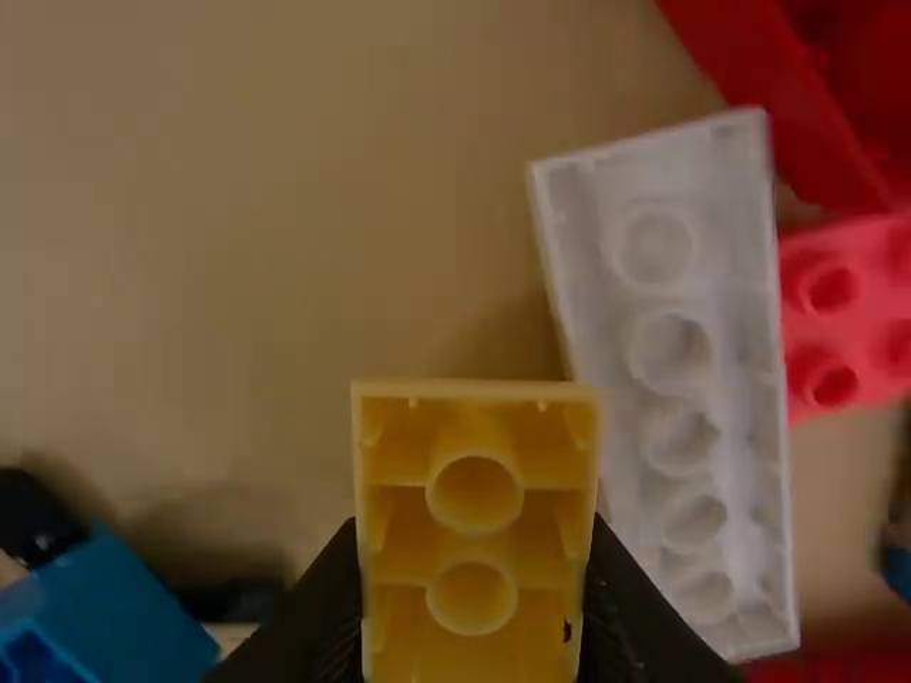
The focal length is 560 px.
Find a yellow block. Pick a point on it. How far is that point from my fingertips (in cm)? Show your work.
Where the fingertips would meet: at (470, 548), depth ~ 9.5 cm
Yellow block: at (477, 548), depth ~ 7.1 cm
Ahead = object depth - fingertip depth = 7.1 - 9.5 = -2.4 cm
Right of the fingertips ~ 0.1 cm
Down from the fingertips ~ -0.9 cm
Straight-line distance = sqrt(ahead**2 + right**2 + down**2) = sqrt((-2.4)**2 + 0.1**2 + (-0.9)**2) = 2.6 cm
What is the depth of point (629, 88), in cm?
8.8
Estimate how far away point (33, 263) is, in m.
0.094
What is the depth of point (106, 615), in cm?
9.4
